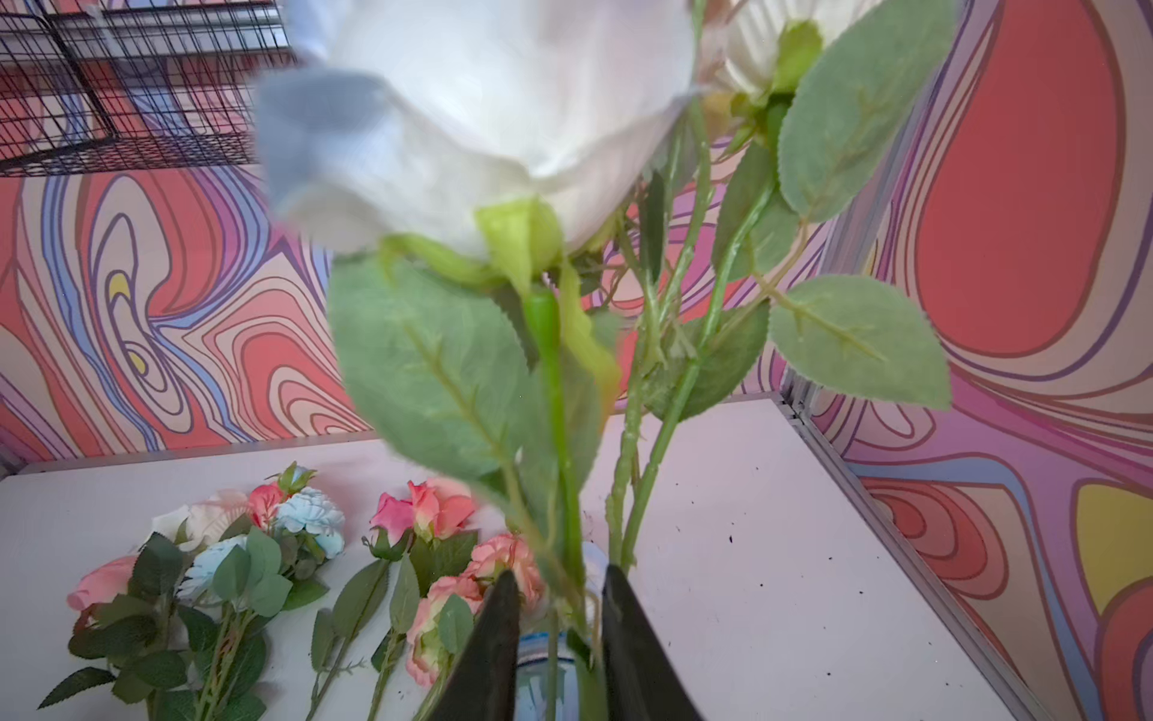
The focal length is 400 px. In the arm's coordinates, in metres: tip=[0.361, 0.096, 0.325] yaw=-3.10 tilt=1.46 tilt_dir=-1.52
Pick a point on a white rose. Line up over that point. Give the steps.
White rose: pixel (462, 106)
Going straight down, the gripper lands: below the picture
Error right in the picture ≈ -0.005 m
Error up in the picture ≈ 0.009 m
Picture right, in the arm's axes = (cos(yaw), sin(yaw)) = (cos(-3.10), sin(-3.10)) = (-0.999, -0.042)
Picture up, in the arm's axes = (-sin(yaw), cos(yaw)) = (0.042, -0.999)
Move = error right × picture right + error up × picture up = -0.005 × (-0.999, -0.042) + 0.009 × (0.042, -0.999) = (0.005, -0.009) m
Target = tip + move = (0.361, 0.096) + (0.005, -0.009) = (0.366, 0.087) m
Length of the move = √(0.005² + (-0.009)²) = 0.010 m
Lined up before the move (within 0.02 m)? 0.010 < 0.02, so yes
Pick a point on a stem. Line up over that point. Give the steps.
Stem: pixel (690, 374)
Going straight down, the gripper lands: below the picture
Error right in the picture ≈ 0.047 m
Error up in the picture ≈ 0.056 m
Picture right, in the arm's axes = (cos(yaw), sin(yaw)) = (cos(-3.10), sin(-3.10)) = (-0.999, -0.042)
Picture up, in the arm's axes = (-sin(yaw), cos(yaw)) = (0.042, -0.999)
Move = error right × picture right + error up × picture up = 0.047 × (-0.999, -0.042) + 0.056 × (0.042, -0.999) = (-0.045, -0.058) m
Target = tip + move = (0.361, 0.096) + (-0.045, -0.058) = (0.316, 0.038) m
Length of the move = √((-0.045)² + (-0.058)²) = 0.073 m
Lined up before the move (within 0.02 m)? 0.073 ≥ 0.02, so no
